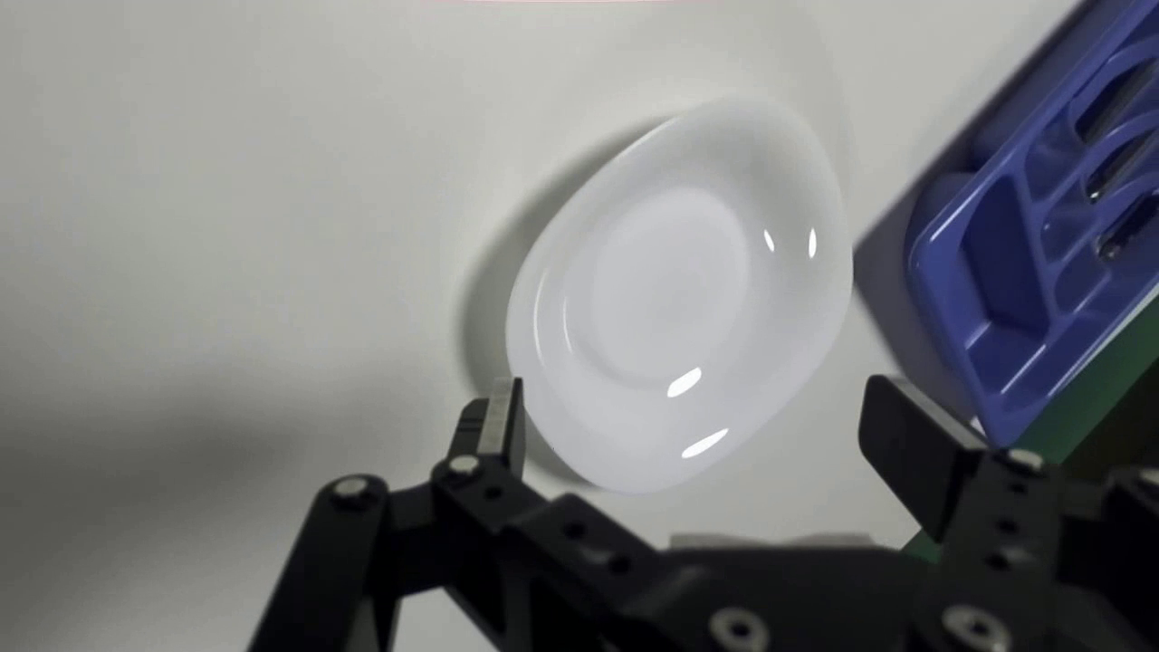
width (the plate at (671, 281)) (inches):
9
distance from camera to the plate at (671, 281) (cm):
37
